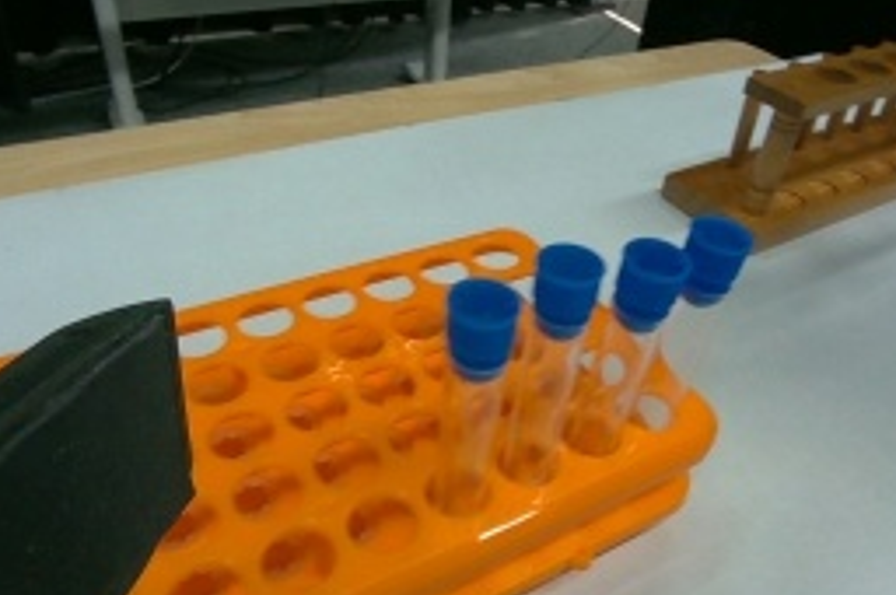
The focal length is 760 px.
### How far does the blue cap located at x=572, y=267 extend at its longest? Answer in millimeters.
22 mm.

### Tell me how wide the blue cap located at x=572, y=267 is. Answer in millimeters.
15 mm.

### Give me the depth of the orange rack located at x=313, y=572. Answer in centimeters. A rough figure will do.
19 cm.

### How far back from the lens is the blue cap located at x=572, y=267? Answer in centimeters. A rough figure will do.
18 cm.

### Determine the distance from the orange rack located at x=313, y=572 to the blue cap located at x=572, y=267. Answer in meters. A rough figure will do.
0.10 m.

